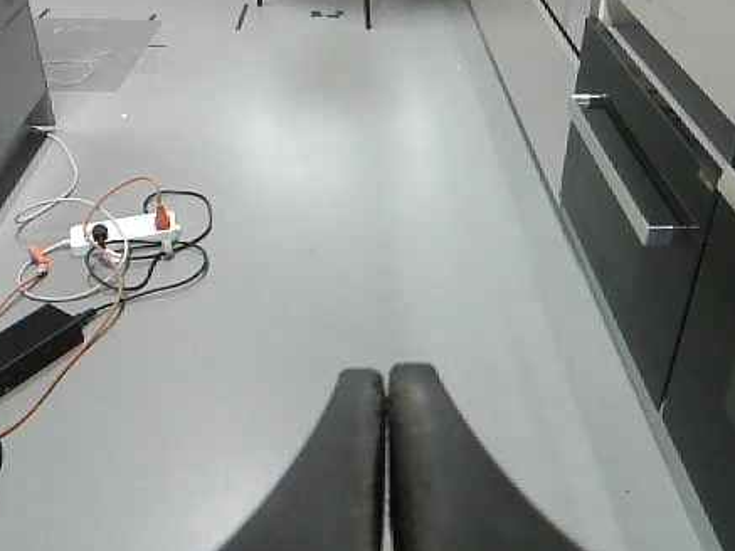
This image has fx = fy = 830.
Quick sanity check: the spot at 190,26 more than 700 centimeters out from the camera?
no
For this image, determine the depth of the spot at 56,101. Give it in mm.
Maybe 2349 millimeters.
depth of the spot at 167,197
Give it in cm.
Roughly 193.5 centimeters from the viewpoint.
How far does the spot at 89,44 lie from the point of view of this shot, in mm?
Its depth is about 2708 millimeters.
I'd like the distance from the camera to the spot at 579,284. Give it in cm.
Depth: 166.5 centimeters.
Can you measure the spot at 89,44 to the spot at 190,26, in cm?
About 34.5 centimeters.
